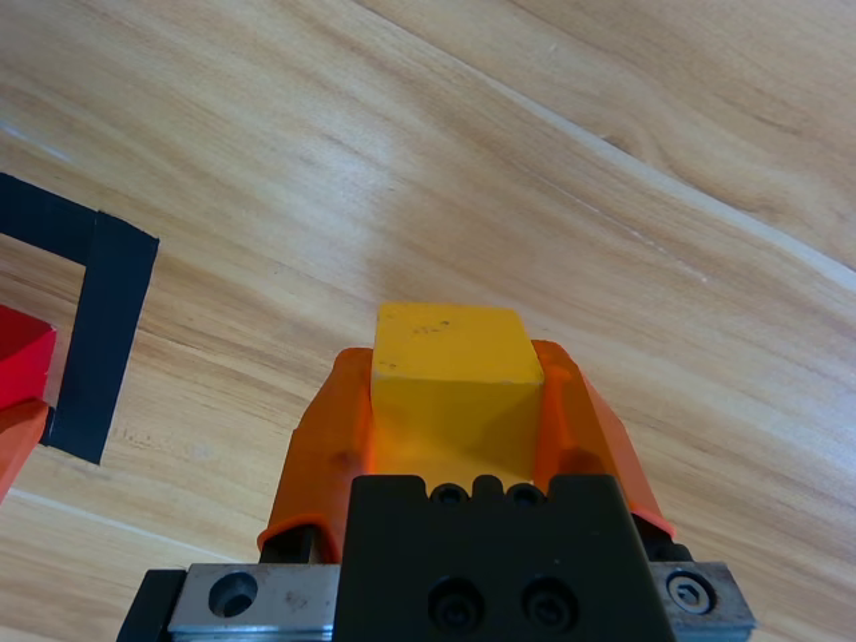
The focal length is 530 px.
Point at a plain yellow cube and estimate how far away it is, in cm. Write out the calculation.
Pixel: (456, 368)
Edges: (372, 397), (541, 397)
Apparent size = 541 - 372 = 169 px
Actual size ~ 3.9 cm
Distance from the camera = focal length * actual size / apparent size = 530 * 3.9 / 169 = 12.2 cm
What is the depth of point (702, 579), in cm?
7.8
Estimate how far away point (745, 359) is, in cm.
18.6
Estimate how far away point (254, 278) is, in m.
0.173
